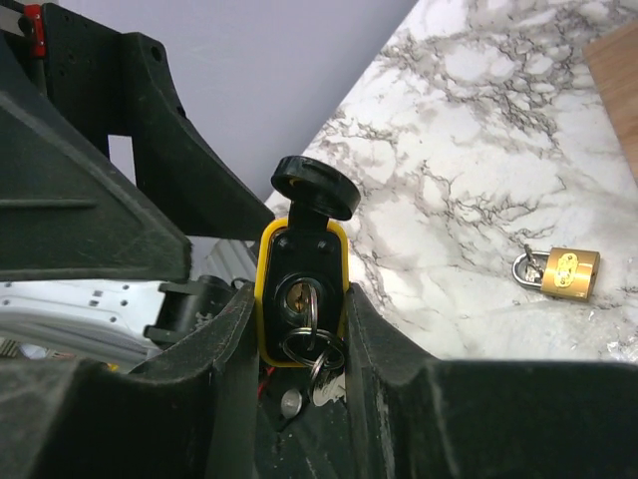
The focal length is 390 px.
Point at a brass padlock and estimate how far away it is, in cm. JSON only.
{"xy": [561, 273], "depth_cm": 28.2}
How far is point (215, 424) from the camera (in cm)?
7.5
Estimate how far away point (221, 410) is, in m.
0.080
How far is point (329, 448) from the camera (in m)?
0.366
